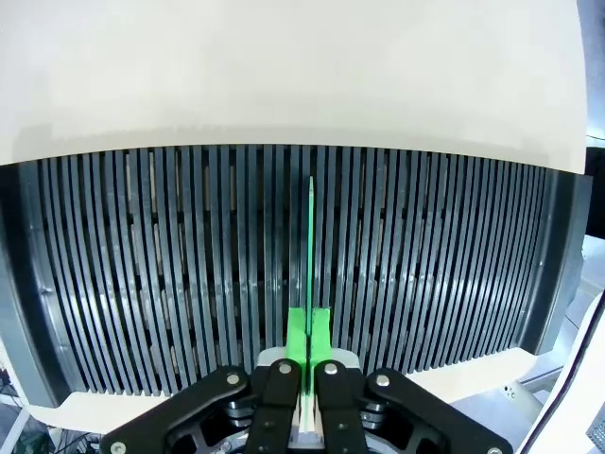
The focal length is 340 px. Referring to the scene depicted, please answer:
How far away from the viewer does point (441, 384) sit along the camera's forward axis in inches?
12.05

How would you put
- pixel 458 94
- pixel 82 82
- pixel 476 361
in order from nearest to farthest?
1. pixel 82 82
2. pixel 458 94
3. pixel 476 361

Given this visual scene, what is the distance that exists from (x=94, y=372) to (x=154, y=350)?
59 mm

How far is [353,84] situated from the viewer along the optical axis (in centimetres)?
21.3

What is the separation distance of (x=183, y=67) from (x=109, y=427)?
317 millimetres

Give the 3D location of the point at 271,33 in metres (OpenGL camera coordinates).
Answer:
(-0.020, 0.132, -0.193)

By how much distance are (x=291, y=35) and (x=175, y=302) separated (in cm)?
19.3

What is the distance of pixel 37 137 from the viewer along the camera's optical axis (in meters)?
0.177

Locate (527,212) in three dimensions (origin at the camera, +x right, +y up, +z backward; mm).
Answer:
(191, 20, -243)

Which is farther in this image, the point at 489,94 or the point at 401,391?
the point at 489,94

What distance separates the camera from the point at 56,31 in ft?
0.519

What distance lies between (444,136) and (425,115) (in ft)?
0.076

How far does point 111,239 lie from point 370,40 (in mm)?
219

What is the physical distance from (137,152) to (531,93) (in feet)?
1.066

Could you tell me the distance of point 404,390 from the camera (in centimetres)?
9.3

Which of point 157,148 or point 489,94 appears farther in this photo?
point 489,94

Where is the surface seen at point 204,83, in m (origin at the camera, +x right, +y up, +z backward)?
(-0.062, 0.097, -0.195)

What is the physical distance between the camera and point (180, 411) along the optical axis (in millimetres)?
83

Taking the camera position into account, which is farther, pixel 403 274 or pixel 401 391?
pixel 403 274

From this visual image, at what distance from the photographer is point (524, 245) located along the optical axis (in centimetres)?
25.3

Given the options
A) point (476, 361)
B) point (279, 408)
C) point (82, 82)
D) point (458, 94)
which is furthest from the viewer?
point (476, 361)

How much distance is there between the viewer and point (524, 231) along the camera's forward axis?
0.813 feet

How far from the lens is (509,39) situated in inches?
8.75
